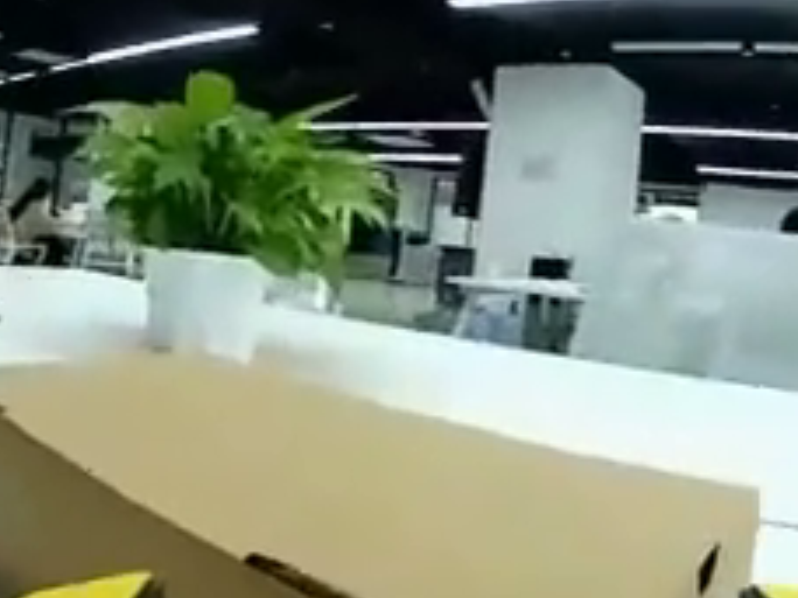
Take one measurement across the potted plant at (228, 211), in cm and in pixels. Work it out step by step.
True size ≈ 29.0 cm
Endpoints: (138, 243), (370, 163)
Size in the image = √((370 - 138)² + (243 - 163)²) = 245 px
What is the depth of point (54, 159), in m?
5.22
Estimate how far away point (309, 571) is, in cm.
14.9
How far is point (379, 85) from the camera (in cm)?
559.1
